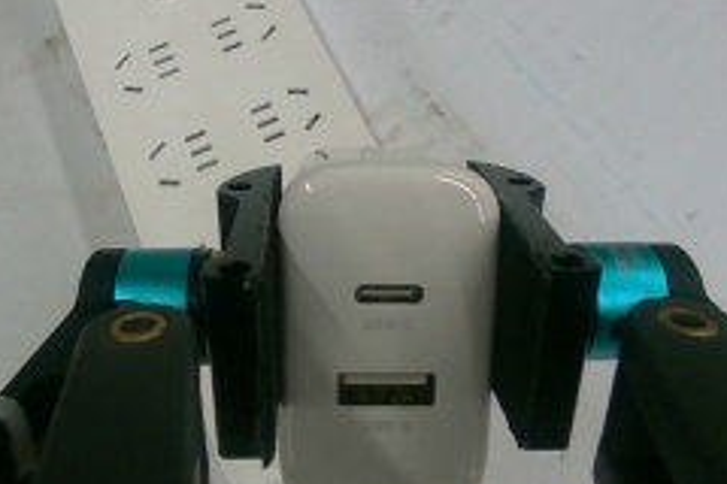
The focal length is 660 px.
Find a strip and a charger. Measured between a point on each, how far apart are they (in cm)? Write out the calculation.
Strip: pixel (201, 62), depth: about 24.1 cm
Charger: pixel (380, 334), depth: about 9.2 cm
Difference across the image: about 9.7 cm
Depth difference = 24.1 - 9.2 = 14.9 cm
Distance = sqrt(difference across the image^2 + depth difference^2) = sqrt(9.7^2 + 14.9^2) = 17.8 cm
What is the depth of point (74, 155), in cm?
26.7
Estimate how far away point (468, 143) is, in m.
0.253
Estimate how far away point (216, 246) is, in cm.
21.4
